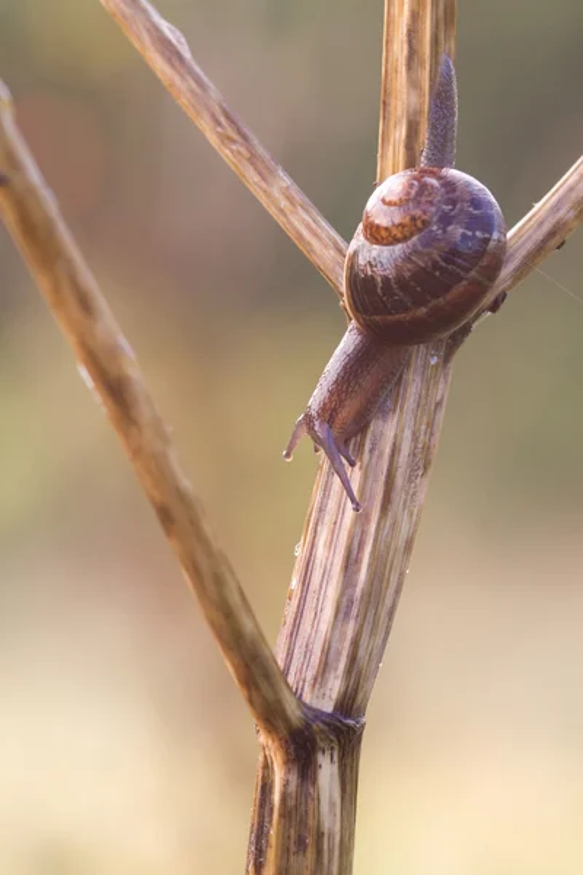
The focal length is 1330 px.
- please estimate depth for the brown striped shell at <423, 255>
Measure in meters.
= 0.171
- Give me the width of the brown striped shell at <423, 255>, please. Measure in meters.
= 0.023
